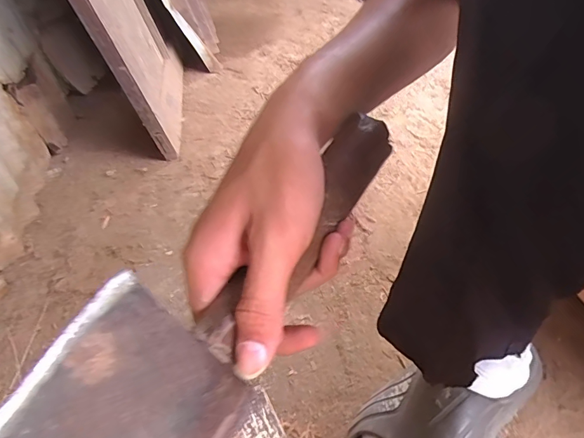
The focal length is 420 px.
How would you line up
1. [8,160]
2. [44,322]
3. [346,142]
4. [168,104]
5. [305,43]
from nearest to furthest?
[346,142] < [44,322] < [8,160] < [168,104] < [305,43]

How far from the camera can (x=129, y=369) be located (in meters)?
0.171

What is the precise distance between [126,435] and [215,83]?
1.042 metres

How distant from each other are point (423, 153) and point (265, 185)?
0.699 meters

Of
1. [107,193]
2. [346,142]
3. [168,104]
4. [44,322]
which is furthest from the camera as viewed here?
[168,104]

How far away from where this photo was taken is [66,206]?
30.22 inches

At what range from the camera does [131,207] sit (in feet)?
2.492

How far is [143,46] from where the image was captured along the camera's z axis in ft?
2.969

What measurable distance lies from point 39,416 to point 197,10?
1201 millimetres

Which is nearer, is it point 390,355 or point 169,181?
point 390,355

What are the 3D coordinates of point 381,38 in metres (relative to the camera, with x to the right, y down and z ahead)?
(0.065, -0.131, 0.295)

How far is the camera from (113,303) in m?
0.162

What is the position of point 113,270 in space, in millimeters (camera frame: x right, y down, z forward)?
(-275, 77, 671)

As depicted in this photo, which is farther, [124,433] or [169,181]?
[169,181]

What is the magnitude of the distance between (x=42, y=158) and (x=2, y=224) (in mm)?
191

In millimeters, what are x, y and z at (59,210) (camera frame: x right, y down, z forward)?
(-407, -18, 762)

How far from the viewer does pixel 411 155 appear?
0.834 meters

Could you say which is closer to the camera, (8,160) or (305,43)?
(8,160)

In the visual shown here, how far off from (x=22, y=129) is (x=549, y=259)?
0.837 meters

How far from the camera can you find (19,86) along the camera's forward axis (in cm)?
77.9

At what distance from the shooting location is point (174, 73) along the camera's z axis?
1.048m

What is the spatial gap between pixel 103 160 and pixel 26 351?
0.411m

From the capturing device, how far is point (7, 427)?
0.144m
